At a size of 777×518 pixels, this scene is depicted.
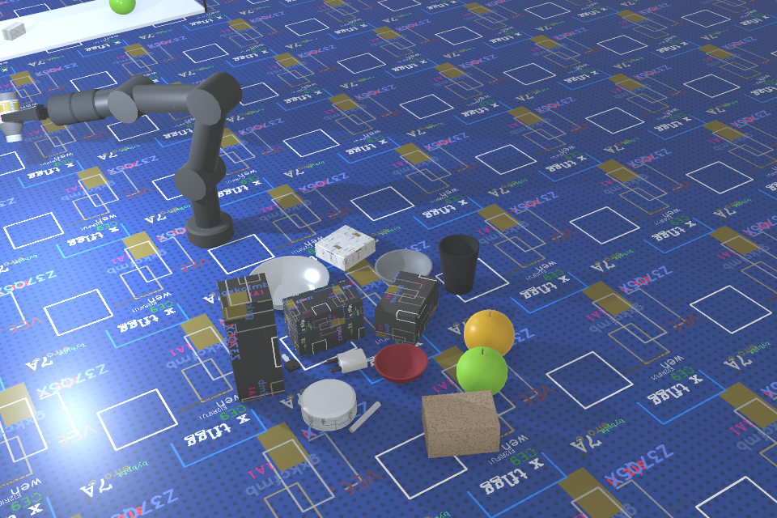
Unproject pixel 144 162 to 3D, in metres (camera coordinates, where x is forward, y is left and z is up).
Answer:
(2.109, 0.551, 0.218)

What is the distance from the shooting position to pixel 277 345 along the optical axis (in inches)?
56.00

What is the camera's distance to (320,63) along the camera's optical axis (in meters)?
2.52

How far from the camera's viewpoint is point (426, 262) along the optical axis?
1720 millimetres

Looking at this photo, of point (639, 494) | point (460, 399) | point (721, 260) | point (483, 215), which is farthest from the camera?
point (483, 215)

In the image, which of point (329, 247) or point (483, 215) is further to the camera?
point (483, 215)

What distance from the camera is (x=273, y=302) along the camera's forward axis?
1.67m

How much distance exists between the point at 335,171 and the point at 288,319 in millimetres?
574

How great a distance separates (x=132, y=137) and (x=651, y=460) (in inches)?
56.33

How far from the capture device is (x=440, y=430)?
132.9 cm

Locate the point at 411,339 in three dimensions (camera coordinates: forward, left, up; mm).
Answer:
(1560, -39, -134)

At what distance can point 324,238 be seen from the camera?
177.9 centimetres

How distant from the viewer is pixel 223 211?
1.86m

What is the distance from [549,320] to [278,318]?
47.0cm

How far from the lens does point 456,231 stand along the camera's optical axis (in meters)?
1.84

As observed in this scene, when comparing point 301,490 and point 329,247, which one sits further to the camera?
point 329,247

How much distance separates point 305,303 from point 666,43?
1491 mm

